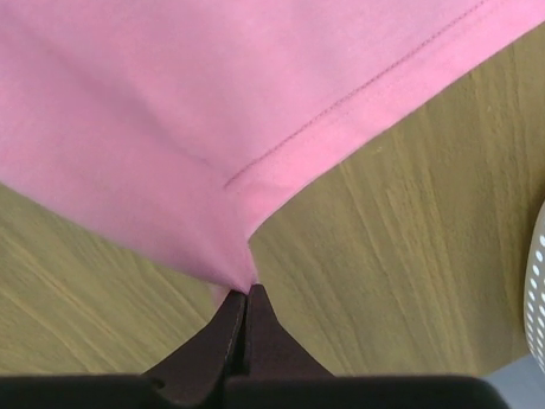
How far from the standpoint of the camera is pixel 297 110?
0.186m

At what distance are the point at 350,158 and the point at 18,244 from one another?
0.472 feet

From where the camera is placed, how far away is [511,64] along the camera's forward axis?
206 millimetres

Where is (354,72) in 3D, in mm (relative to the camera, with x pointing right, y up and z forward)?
(32, 51, 188)

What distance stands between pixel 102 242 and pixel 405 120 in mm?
140

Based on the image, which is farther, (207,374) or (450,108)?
(450,108)

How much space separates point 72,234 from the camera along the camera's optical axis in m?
0.191

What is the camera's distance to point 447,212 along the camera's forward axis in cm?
24.4

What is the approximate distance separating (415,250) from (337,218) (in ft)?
0.187

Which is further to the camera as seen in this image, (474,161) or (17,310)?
(474,161)

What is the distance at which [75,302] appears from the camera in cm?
21.0

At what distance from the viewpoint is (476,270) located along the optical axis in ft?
0.915

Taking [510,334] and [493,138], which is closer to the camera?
[493,138]

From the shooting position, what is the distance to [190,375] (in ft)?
0.254

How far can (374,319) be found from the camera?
277 mm

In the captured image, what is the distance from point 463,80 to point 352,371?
192 mm

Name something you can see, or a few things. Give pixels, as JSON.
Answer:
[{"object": "t-shirt", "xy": [180, 89]}]

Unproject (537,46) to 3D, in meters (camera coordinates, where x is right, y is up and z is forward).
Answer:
(0.113, 0.067, 0.204)
